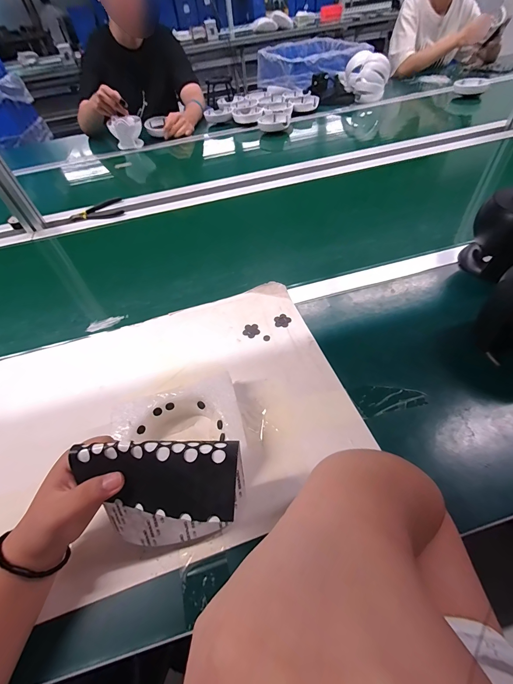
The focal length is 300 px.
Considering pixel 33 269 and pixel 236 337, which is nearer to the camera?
pixel 236 337

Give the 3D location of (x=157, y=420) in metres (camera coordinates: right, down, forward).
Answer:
(-0.118, 0.094, 0.353)

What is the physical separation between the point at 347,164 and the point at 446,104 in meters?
1.280

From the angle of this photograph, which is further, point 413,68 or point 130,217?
point 413,68

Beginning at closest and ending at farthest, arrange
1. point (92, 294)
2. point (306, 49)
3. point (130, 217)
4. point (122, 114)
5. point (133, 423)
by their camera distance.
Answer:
1. point (133, 423)
2. point (130, 217)
3. point (92, 294)
4. point (122, 114)
5. point (306, 49)

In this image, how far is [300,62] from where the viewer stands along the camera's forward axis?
4.523 ft

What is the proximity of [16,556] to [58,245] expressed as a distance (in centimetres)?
76.6

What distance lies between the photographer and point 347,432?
34.5 cm

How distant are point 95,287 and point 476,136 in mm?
1275

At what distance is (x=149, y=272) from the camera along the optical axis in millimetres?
973

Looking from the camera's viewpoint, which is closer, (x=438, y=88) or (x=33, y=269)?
(x=33, y=269)

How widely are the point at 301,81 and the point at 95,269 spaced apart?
133.7cm

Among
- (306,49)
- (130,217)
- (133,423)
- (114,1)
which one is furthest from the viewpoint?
(306,49)

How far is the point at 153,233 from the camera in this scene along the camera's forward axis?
90.4cm

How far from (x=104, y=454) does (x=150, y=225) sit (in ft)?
2.629

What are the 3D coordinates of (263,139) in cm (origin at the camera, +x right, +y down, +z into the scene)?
(2.6, -78.6, 114.7)

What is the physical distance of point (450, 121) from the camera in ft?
5.135

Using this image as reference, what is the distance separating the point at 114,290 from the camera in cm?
94.3

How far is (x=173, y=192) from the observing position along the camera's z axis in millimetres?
829

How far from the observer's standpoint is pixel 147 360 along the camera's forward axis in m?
0.446

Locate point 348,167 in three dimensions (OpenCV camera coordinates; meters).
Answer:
(0.258, -0.492, 0.835)

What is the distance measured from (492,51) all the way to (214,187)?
1569mm

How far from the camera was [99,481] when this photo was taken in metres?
0.232
